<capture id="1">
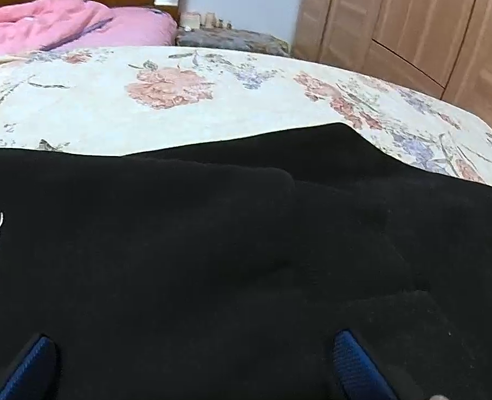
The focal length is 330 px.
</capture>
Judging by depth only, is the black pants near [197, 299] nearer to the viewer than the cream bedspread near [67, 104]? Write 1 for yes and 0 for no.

1

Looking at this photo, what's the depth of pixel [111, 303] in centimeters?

11.1 centimeters.

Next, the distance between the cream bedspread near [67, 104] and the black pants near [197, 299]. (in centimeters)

25.1 centimeters.

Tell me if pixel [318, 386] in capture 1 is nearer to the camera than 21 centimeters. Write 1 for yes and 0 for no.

1

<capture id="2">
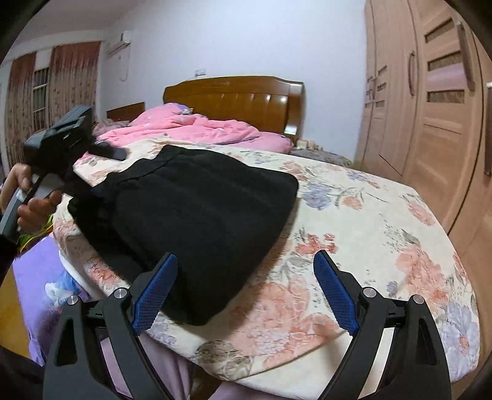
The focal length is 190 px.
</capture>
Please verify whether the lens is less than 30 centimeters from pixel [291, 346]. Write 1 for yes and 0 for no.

1

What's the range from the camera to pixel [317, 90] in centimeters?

150.1 centimeters.

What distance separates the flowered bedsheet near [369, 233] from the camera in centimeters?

25.8 centimeters.

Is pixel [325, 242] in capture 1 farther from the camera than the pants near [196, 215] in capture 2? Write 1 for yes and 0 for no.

0

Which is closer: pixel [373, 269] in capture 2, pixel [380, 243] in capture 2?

Pixel [373, 269] in capture 2.

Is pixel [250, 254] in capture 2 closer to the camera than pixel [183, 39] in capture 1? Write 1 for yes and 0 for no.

1

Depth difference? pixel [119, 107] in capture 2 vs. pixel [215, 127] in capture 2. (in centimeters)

116.5 centimeters.

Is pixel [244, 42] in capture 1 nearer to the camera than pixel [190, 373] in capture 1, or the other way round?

Pixel [190, 373] in capture 1.

